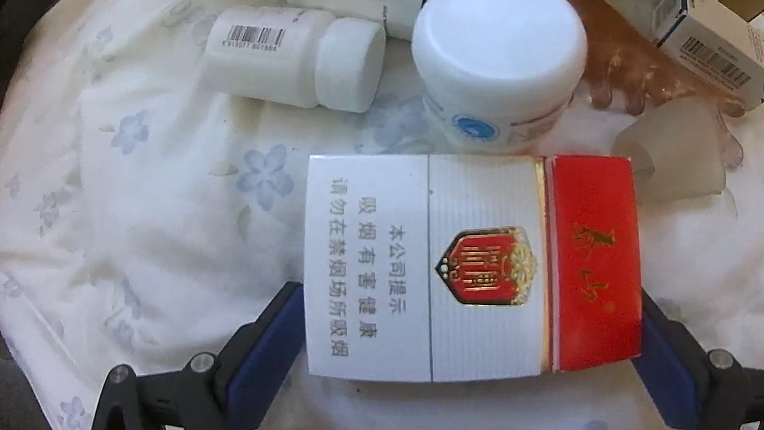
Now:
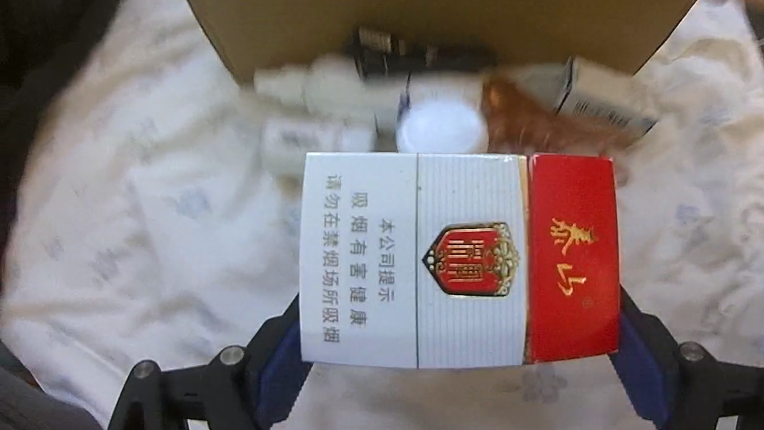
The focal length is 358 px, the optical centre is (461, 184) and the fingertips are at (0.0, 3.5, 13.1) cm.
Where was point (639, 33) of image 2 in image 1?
out of view
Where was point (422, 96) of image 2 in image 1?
out of view
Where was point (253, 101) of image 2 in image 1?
out of view
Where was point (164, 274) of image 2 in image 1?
[94, 228]
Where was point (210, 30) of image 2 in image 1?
out of view
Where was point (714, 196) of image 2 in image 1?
out of view
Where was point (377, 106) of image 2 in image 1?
out of view
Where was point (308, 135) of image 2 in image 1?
[274, 31]
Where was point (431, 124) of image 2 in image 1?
[473, 18]
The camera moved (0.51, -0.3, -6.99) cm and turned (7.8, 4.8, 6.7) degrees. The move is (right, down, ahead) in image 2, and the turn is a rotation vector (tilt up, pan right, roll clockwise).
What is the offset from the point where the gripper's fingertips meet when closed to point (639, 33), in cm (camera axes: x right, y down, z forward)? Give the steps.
Same point in image 1: out of view, so can't triangulate
Depth: about 18.2 cm
Right of the camera: about 10.7 cm
Down from the camera: about -9.1 cm
From the fingertips = (right, down, depth) - fingertips = (10.7, -9.1, 18.2) - (0.0, 3.5, 13.1) = (10.7, -12.6, 5.1) cm
Is that point where the fingertips would close? no
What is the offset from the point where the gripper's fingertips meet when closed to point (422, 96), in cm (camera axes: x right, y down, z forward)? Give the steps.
Same point in image 1: out of view, so can't triangulate
Depth: about 17.1 cm
Right of the camera = (x - centre x) * depth / focal length = (422 - 461) * 17.1 / 358 = -1.9 cm
Down from the camera = (y - centre y) * depth / focal length = (96 - 184) * 17.1 / 358 = -4.2 cm
From the fingertips = (right, down, depth) - fingertips = (-1.9, -4.2, 17.1) - (0.0, 3.5, 13.1) = (-1.9, -7.7, 4.0) cm
Is that point where the fingertips would close? no
